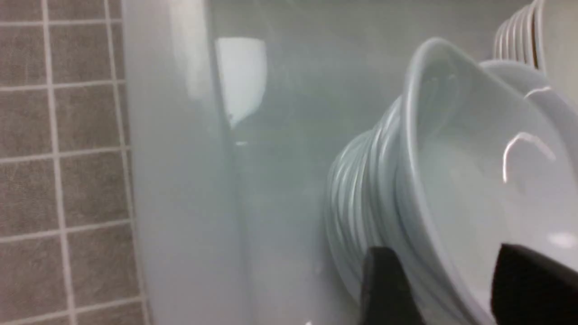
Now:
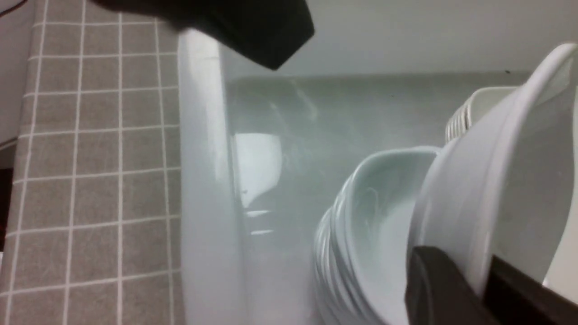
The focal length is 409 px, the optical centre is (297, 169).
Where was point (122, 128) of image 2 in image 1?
[48, 21]
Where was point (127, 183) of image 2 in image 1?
[61, 101]
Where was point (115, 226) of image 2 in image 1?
[49, 161]
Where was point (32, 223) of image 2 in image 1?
out of view
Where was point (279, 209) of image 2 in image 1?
[271, 138]
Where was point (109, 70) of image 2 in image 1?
out of view
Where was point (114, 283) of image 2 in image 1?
[56, 237]
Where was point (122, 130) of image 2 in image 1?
[48, 25]
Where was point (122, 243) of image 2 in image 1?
[61, 183]
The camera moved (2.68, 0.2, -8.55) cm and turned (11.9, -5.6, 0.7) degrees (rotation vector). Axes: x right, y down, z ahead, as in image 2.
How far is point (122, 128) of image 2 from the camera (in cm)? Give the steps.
Same point in image 1: (48, 21)
Lens distortion: small
Without the rotation = (48, 21) rotated by (-11.9, 5.6, -0.7) degrees = (109, 119)
Shift in x = 109 - 122 = -13 px
Pixels from centre = 109 - 297 = -188 px
Depth = (focal length × move right - pixels from centre × move ahead) / shift = (409 × 2.68 - (-188) × (-8.55)) / (-13) = (1096.12 - 1607.4) / (-13) = -511.28 / (-13) = 39.3 cm
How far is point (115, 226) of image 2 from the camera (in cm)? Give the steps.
Same point in image 1: (49, 161)
Lens distortion: small
Without the rotation = (49, 161) rotated by (-11.9, 5.6, -0.7) degrees = (97, 248)
Shift in y = 248 - 226 = 22 px
Pixels from centre = 248 - 169 = 79 px
Depth = (focal length × move down - pixels from centre × move ahead) / shift = (409 × 0.2 - 79 × (-8.55)) / 22 = (81.8 - (-675.45)) / 22 = 757.25 / 22 = 34.4 cm
